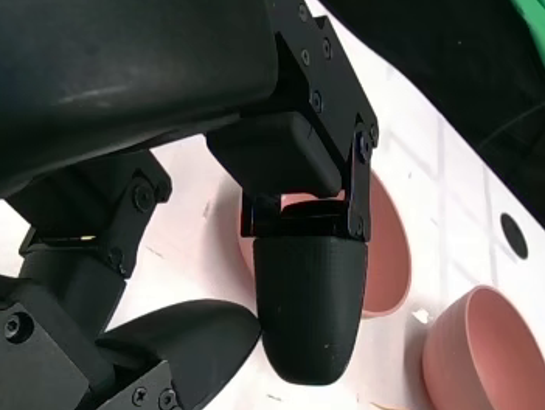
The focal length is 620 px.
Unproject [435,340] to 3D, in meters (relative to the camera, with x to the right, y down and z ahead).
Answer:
(0.112, 0.094, 0.415)

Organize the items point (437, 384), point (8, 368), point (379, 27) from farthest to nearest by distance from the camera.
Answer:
point (379, 27) > point (437, 384) > point (8, 368)

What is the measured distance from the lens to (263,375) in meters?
0.32

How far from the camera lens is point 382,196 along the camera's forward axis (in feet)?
1.31

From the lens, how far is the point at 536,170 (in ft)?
3.31

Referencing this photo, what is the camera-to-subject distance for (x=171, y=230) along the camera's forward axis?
1.057ft

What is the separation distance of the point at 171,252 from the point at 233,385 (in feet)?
0.24

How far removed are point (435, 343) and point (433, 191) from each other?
211 millimetres

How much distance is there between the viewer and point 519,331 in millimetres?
467

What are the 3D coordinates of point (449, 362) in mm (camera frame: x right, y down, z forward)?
(116, 103, 393)

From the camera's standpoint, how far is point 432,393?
0.41m

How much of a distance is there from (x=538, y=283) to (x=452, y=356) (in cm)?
34.2

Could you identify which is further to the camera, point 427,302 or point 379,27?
point 379,27

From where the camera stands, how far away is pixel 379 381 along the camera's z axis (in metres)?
0.39

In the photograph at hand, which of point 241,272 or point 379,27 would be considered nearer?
point 241,272

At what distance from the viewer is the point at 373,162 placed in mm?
525

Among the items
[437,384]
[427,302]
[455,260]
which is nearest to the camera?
[437,384]

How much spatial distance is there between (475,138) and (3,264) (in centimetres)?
85.2

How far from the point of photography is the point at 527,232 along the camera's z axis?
729 mm

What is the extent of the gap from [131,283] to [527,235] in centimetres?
57.1

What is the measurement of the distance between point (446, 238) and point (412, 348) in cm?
15.7

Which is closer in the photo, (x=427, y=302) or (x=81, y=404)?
(x=81, y=404)

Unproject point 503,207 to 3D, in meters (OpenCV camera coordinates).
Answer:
(0.269, 0.003, 0.709)
